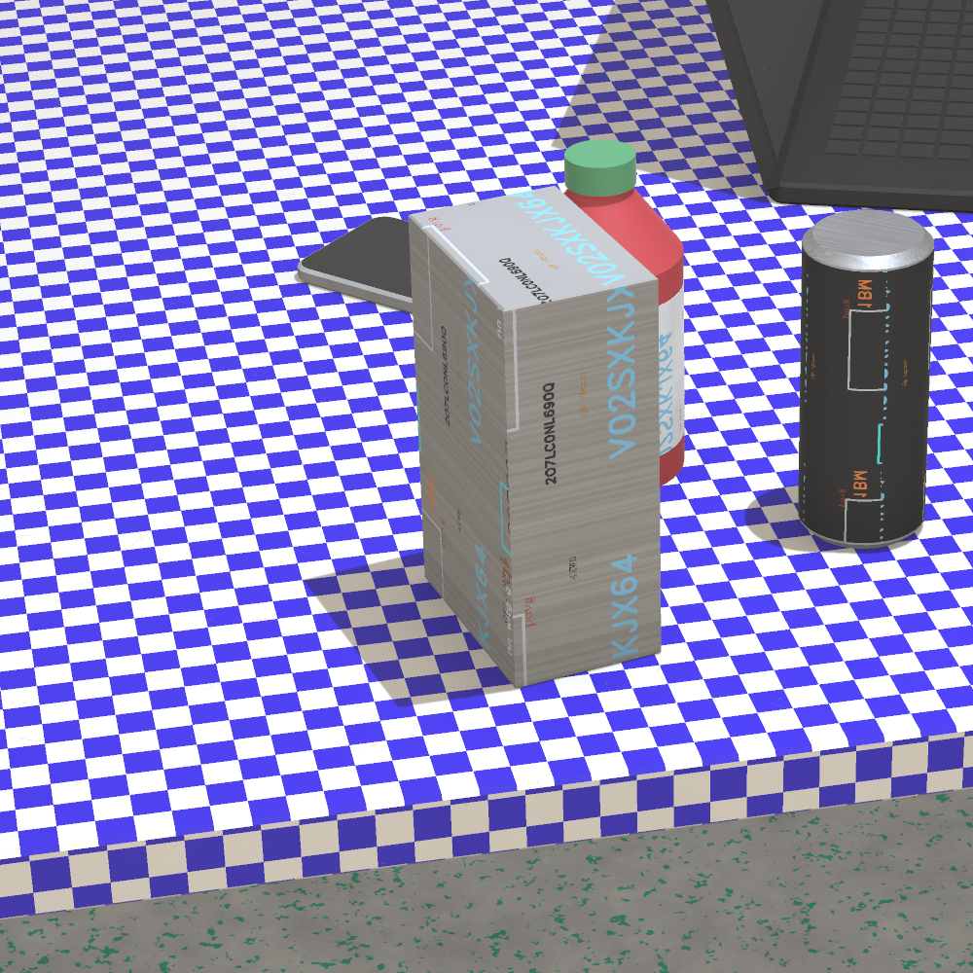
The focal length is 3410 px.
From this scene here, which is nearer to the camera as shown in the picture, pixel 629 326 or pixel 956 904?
pixel 629 326

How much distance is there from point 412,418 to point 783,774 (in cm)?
31.5

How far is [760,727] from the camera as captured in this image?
1304 mm

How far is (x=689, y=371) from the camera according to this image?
1.569 metres

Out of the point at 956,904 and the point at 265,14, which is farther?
the point at 956,904

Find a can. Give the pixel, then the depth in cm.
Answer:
[864,378], 137.8 cm

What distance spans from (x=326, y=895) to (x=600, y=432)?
1492 millimetres

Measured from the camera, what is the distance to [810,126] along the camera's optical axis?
178.4 centimetres

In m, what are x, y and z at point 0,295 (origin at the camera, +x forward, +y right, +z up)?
(1.663, -0.237, 0.093)

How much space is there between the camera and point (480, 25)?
6.427 feet

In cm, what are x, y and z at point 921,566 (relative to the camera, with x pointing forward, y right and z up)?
(140.7, 17.9, -3.3)

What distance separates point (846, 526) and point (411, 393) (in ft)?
0.791

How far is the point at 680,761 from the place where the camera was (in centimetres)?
128.5

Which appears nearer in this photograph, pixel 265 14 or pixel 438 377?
pixel 438 377

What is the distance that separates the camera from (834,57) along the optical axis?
1.867 meters

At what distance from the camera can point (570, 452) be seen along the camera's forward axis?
129.4cm

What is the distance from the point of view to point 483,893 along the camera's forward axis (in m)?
2.732

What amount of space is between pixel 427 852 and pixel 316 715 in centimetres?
7.7
